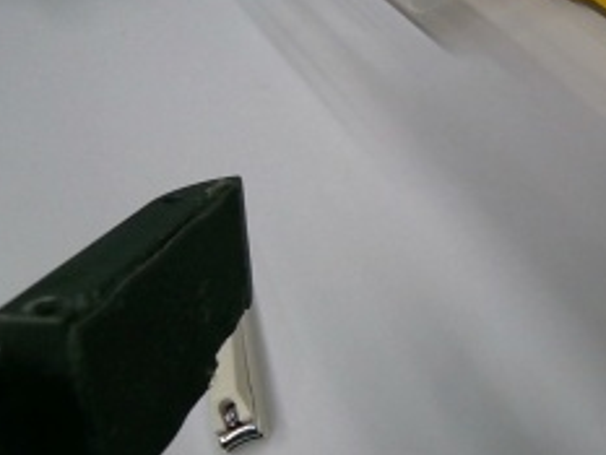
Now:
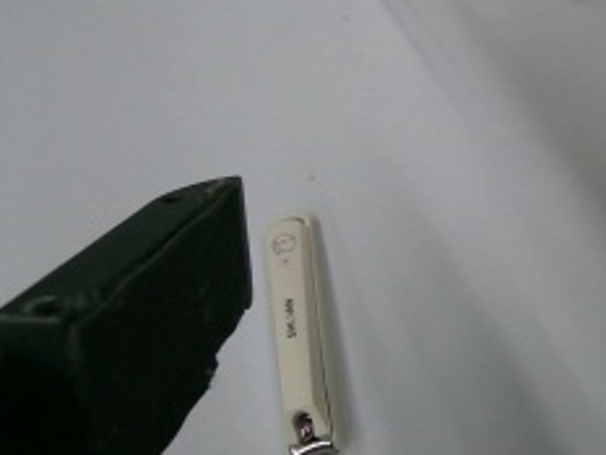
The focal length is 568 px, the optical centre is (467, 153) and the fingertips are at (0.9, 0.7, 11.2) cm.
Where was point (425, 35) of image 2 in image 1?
[333, 93]
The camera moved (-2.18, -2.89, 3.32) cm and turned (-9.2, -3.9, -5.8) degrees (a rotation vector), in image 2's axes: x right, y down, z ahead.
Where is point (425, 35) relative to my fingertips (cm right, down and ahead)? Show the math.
Match in image 1: (333, 93)
Lens distortion: small
Corrected for the turn = (333, 93) rotated by (9.2, 3.9, 5.8) degrees = (381, -12)
Shift in y = -12 − 35 = -47 px
Pixels from centre = -12 − 153 = -165 px
Depth = (focal length × move down − pixels from centre × move ahead) / shift = (568 × (-2.89) − (-165) × 3.32) / (-47) = (-1641.52 − (-547.8)) / (-47) = -1093.72 / (-47) = 23.3 cm
Right of the camera = (x − centre x) × depth / focal length = (425 − 467) × 23.3 / 568 = -1.7 cm
Down from the camera = (y − centre y) × depth / focal length = (35 − 153) × 23.3 / 568 = -4.8 cm
From the fingertips = (right, down, depth) − fingertips = (-1.7, -4.8, 23.3) − (0.9, 0.7, 11.2) = (-2.6, -5.5, 12.1) cm
Is that point where the fingertips would close? no
